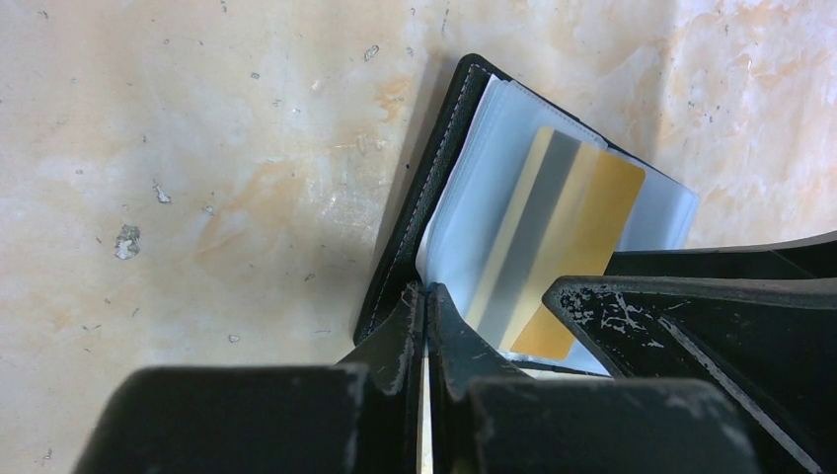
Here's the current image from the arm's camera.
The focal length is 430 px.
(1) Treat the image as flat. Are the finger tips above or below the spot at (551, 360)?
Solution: Above.
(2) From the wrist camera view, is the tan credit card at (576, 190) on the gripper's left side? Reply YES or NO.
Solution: NO.
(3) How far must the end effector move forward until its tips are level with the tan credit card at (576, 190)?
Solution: 1.4 in.
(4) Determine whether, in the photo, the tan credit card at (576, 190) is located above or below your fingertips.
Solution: Above.
